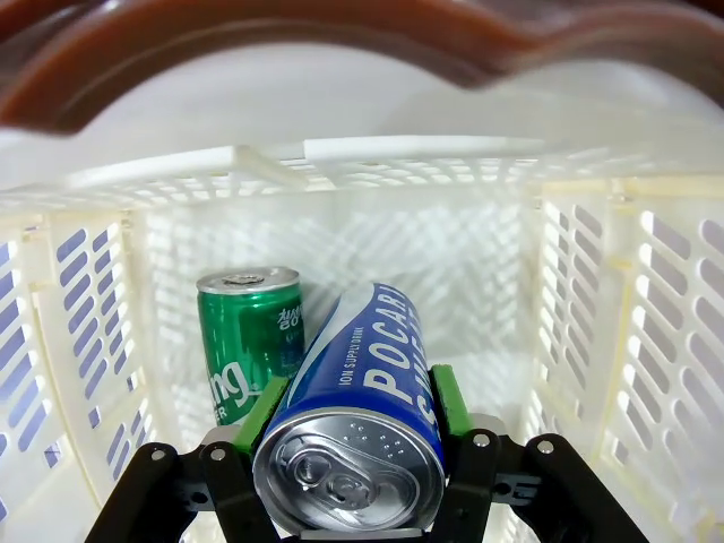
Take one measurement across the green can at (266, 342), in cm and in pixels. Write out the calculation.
Real span ≈ 4.8 cm
Edge pixels: (205, 350), (303, 338)
Span in the image = √((303 - 205)² + (350 - 338)²) = 99 px
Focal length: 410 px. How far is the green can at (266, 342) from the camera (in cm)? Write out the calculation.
Distance from the camera = focal length × real span / span in the image = 410 × 4.8 / 99 = 19.9 cm
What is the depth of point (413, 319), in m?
0.184
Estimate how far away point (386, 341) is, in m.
0.142
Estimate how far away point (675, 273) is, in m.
0.102
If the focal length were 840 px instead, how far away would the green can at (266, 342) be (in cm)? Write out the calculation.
Distance from the camera = focal length × real span / span in the image = 840 × 4.8 / 99 = 40.7 cm
